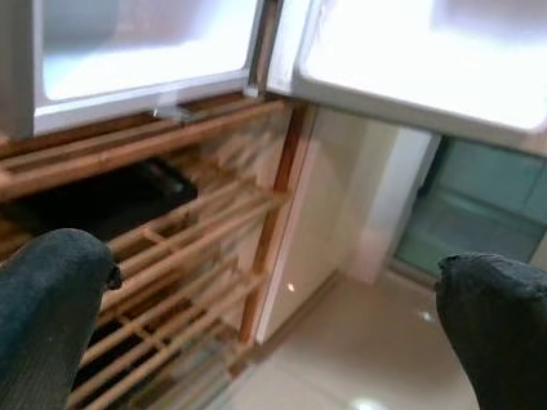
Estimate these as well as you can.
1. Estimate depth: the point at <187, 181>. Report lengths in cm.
It's about 77.0 centimetres away.
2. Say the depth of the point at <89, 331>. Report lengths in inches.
I'd say 3.7 inches.
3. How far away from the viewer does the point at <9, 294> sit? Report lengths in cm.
It's roughly 6.6 centimetres from the lens.
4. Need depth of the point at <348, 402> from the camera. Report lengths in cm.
That's 102.7 centimetres.
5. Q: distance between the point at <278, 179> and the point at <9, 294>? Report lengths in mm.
Just about 822 millimetres.
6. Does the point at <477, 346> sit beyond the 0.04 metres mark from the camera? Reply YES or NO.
YES.
